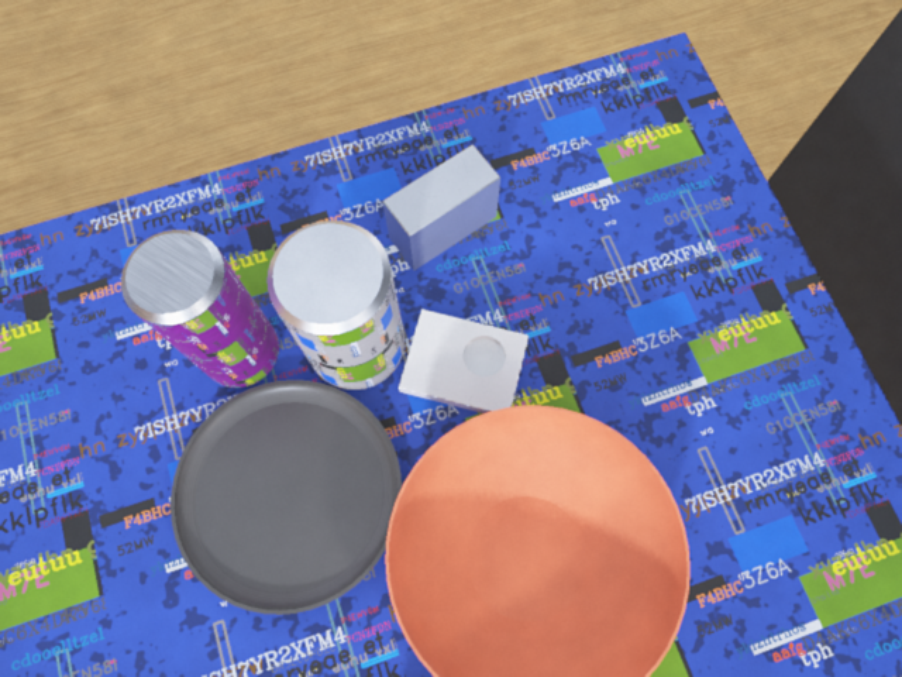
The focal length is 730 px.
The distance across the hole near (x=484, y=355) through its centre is 2.8 cm.
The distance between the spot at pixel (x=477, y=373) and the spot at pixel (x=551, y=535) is 11.5 cm.
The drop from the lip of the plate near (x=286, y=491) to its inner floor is 0.8 cm.
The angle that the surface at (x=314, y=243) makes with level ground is 0°.
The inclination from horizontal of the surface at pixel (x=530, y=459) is 36°.
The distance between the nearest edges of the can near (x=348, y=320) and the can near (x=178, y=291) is 1.9 cm.
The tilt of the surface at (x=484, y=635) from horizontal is 33°.
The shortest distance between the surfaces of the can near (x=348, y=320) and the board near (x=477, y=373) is 0.5 cm.
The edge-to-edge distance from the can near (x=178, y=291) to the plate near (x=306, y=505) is 0.4 cm.
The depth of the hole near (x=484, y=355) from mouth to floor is 0.8 cm.
